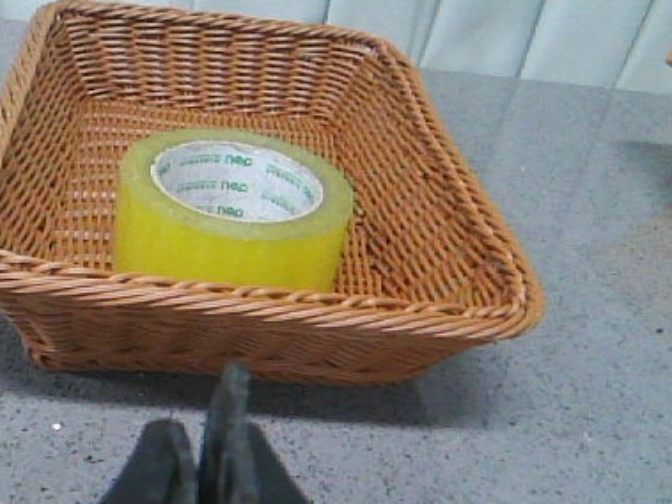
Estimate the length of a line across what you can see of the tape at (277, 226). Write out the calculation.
Physical size: about 10.4 cm
Opposite edges: (117, 196), (350, 217)
Apparent size = sqrt((350 - 117)^2 + (217 - 196)^2) = 234 px
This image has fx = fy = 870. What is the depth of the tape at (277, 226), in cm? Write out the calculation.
Depth = focal length * physical size / apparent size = 870 * 10.4 / 234 = 38.7 cm
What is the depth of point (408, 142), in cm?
49.3
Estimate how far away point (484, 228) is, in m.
0.40
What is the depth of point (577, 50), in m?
0.79
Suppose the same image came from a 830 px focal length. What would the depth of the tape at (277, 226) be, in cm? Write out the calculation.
Depth = focal length * physical size / apparent size = 830 * 10.4 / 234 = 36.9 cm
